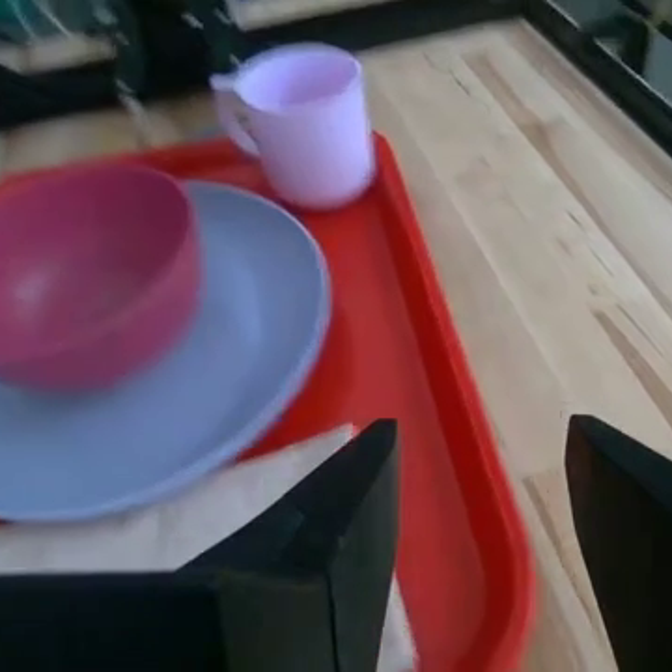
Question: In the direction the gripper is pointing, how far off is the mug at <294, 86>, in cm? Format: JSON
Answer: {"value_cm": 39.0}

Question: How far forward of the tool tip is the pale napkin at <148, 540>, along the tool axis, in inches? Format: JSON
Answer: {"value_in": 5.8}

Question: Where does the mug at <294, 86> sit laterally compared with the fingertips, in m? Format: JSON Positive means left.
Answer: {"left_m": 0.108}

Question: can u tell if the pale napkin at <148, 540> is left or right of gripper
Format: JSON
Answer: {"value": "left"}

